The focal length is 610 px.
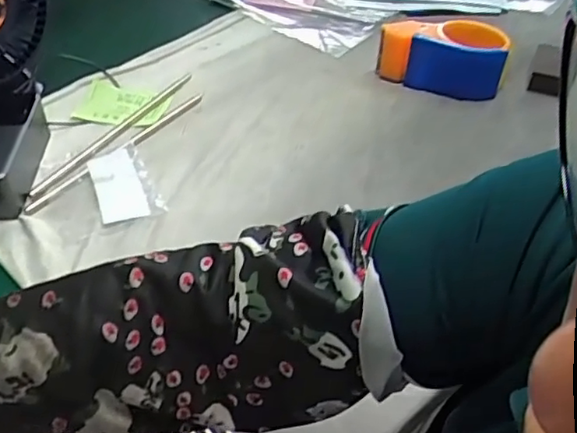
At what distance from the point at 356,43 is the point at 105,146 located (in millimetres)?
363

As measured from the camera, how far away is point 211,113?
2.221 feet

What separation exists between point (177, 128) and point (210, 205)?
0.439 feet

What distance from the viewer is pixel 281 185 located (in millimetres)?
585

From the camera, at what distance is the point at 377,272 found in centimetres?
25.2

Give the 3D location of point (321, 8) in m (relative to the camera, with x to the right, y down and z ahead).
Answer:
(0.048, -0.297, 0.863)

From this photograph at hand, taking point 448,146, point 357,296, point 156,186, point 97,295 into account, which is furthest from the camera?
point 448,146

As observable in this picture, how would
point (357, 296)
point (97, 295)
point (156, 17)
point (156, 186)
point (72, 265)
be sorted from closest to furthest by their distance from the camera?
point (357, 296), point (97, 295), point (72, 265), point (156, 186), point (156, 17)

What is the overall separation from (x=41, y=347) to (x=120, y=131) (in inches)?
16.08

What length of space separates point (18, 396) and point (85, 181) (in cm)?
33.5

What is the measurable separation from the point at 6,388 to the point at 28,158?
0.390 meters

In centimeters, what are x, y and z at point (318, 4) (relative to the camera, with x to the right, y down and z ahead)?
(4.4, -30.6, 87.2)

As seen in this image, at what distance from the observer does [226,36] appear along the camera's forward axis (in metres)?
0.806

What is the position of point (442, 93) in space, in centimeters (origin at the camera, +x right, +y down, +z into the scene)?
(17.9, -14.3, 70.1)

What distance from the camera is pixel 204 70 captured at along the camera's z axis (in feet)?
2.452

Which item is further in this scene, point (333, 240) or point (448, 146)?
point (448, 146)

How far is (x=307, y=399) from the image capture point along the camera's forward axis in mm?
274

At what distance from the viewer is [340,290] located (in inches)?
9.85

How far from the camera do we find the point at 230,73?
74.6cm

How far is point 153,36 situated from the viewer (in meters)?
1.082

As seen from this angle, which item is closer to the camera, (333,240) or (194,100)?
(333,240)

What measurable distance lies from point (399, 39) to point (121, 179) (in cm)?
35.1

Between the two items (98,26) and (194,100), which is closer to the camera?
(194,100)
